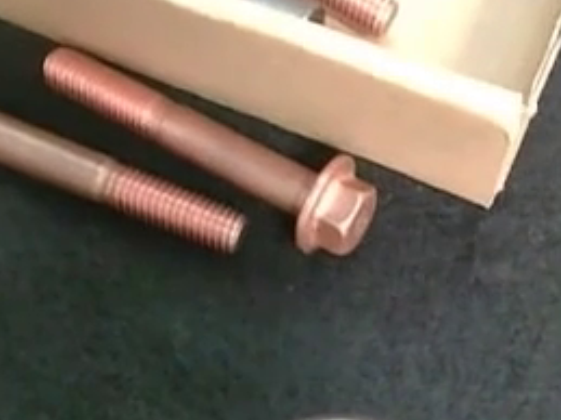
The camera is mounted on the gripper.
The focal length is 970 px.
Tell me which of the surface at (x=488, y=154) and the surface at (x=533, y=57) sits nearer to the lens. Reply in plain English. The surface at (x=488, y=154) is closer.
Estimate how far from the lens the surface at (x=230, y=72) is. Reply in plain English. 19.3 cm.
What's the distance from my viewpoint to the surface at (x=241, y=11)? Reply in plain English. Maybe 17.4 cm.
is the surface at (x=347, y=167) further away than 10 cm from cam Yep.
The surface at (x=507, y=148) closer than 40 cm to the lens? Yep.
Where along the depth axis is the surface at (x=250, y=50), counting from the camera? Reply in plain English. It's 18.1 cm away.
What is the distance between the surface at (x=250, y=50) and the surface at (x=230, y=72), measured point to point? Reply in plain English. approx 1.4 cm
